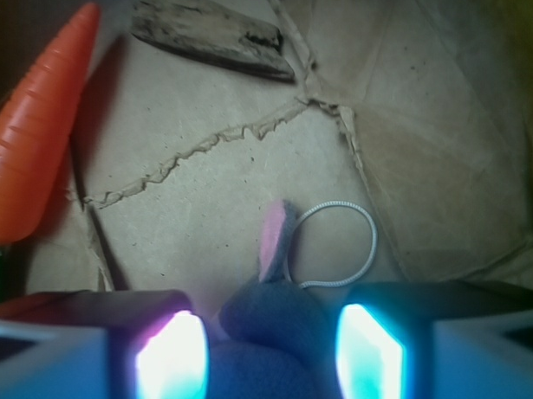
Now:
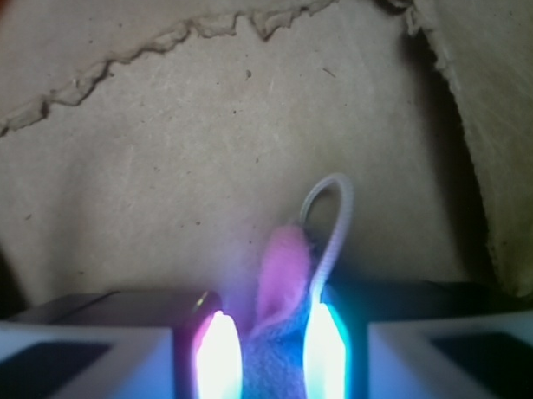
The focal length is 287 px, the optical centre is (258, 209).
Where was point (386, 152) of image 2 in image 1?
[337, 199]
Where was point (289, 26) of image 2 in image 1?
[273, 130]
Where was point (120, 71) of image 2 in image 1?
[182, 163]
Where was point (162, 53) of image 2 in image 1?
[204, 151]
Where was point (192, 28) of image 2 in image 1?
[220, 137]
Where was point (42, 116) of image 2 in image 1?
[142, 189]
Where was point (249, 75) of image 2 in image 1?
[252, 160]
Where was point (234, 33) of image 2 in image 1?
[243, 137]
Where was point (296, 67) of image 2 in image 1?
[279, 153]
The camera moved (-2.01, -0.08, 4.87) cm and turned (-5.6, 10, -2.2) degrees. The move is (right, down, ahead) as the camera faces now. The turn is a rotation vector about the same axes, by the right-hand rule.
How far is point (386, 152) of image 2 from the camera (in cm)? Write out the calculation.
Same point in image 1: (337, 199)
Lens distortion: small
Without the rotation = (337, 199) rotated by (5.6, -10, 2.2) degrees = (286, 173)
Shift in x = 286 − 386 = -100 px
Pixels from centre = 286 − 258 = 28 px
Depth = (focal length × move right − pixels from centre × move ahead) ÷ shift = (287 × (-2.01) − 28 × 4.87) ÷ (-100) = (-576.87 − 136.36) ÷ (-100) = -713.23 ÷ (-100) = 7.1 cm
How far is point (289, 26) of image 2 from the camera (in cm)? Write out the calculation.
Same point in image 1: (273, 130)
Lens distortion: too large to triangulate
Depth by eye ≈ 6.7 cm
